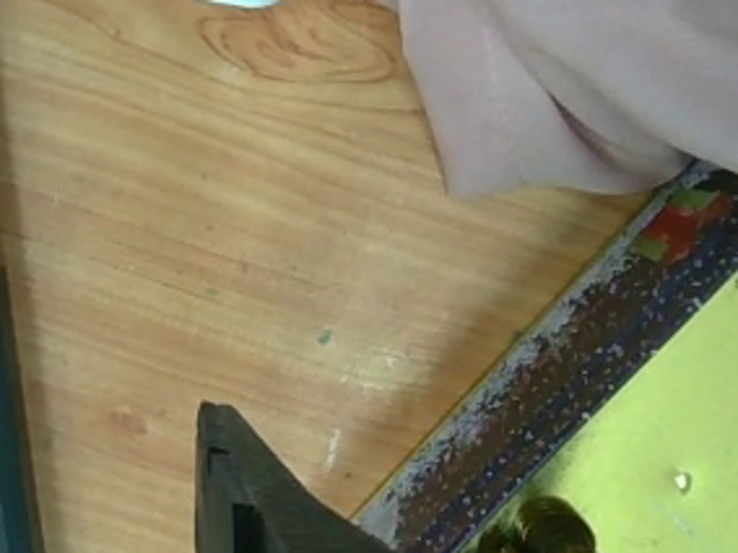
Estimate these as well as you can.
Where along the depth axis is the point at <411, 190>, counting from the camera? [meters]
0.273 m.
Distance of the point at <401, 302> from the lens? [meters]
0.278 m.
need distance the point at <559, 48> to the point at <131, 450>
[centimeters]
13.8 cm.
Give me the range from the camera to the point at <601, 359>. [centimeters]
24.0 cm.
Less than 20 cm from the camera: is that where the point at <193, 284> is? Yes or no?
No.
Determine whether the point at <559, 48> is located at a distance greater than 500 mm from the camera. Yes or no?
No.
